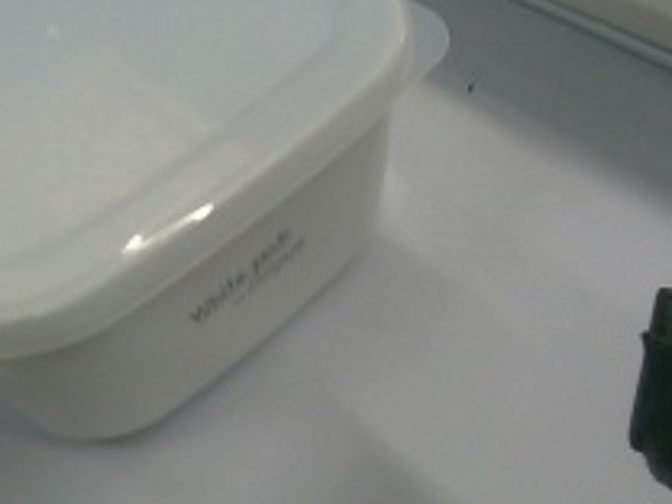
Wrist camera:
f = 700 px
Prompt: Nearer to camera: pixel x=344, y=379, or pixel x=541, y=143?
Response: From the camera's viewpoint, the closer of pixel x=344, y=379 and pixel x=541, y=143 is pixel x=344, y=379.

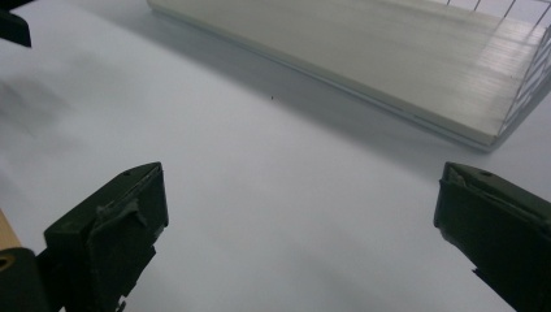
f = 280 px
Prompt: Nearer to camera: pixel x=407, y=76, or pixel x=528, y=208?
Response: From the camera's viewpoint, the closer of pixel x=407, y=76 and pixel x=528, y=208 is pixel x=528, y=208.

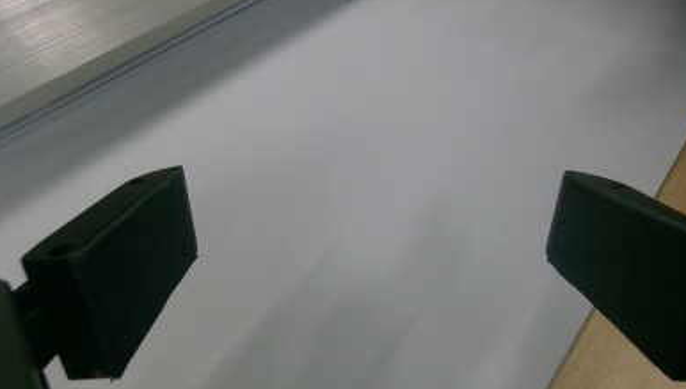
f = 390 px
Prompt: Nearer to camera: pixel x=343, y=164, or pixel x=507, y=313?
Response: From the camera's viewpoint, the closer of pixel x=343, y=164 and pixel x=507, y=313 is pixel x=507, y=313.

